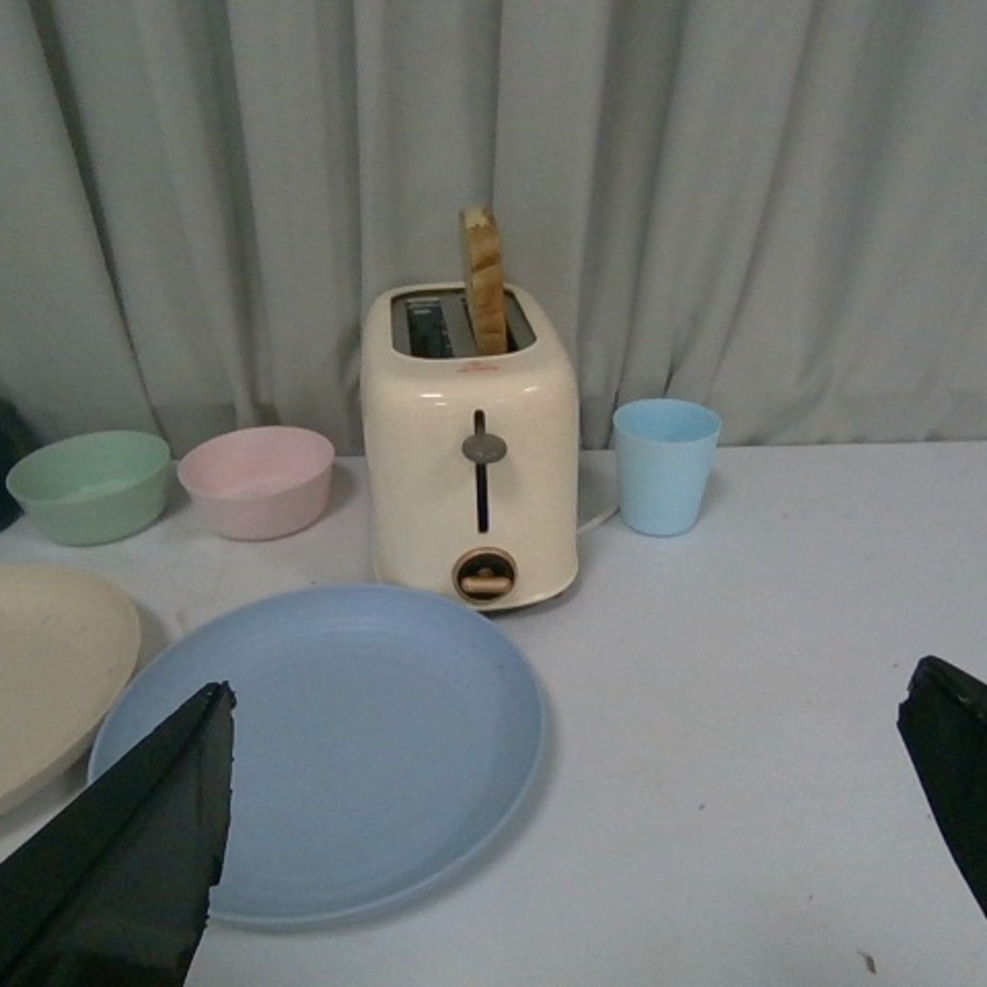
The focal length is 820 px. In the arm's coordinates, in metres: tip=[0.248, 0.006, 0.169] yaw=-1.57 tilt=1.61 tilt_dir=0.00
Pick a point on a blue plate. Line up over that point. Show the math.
Blue plate: pixel (387, 714)
Going straight down, the gripper lands: below the picture
Offset right in the picture ≈ -0.059 m
Offset up in the picture ≈ 0.267 m
Picture right, in the arm's axes = (cos(yaw), sin(yaw)) = (cos(-1.57), sin(-1.57)) = (0.001, -1.000)
Picture up, in the arm's axes = (-sin(yaw), cos(yaw)) = (1.000, 0.001)
Move = offset right · picture right + offset up · picture up = -0.059 · (0.001, -1.000) + 0.267 · (1.000, 0.001) = (0.267, 0.059) m
Target = tip + move = (0.248, 0.006) + (0.267, 0.059) = (0.515, 0.065) m
Distance to move = √(0.267² + 0.059²) = 0.273 m
Lined up before the move (within 0.02 m)? 0.273 ≥ 0.02, so no
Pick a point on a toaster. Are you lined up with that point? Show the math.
Toaster: pixel (469, 432)
Going straight down, the gripper lands: below the picture
Offset right in the picture ≈ -0.010 m
Offset up in the picture ≈ 0.344 m
Picture right, in the arm's axes = (cos(yaw), sin(yaw)) = (cos(-1.57), sin(-1.57)) = (0.001, -1.000)
Picture up, in the arm's axes = (-sin(yaw), cos(yaw)) = (1.000, 0.001)
Move = offset right · picture right + offset up · picture up = -0.010 · (0.001, -1.000) + 0.344 · (1.000, 0.001) = (0.344, 0.010) m
Target = tip + move = (0.248, 0.006) + (0.344, 0.010) = (0.592, 0.016) m
Distance to move = √(0.344² + 0.010²) = 0.344 m
Lined up (within 0.02 m)? 0.344 ≥ 0.02, so no
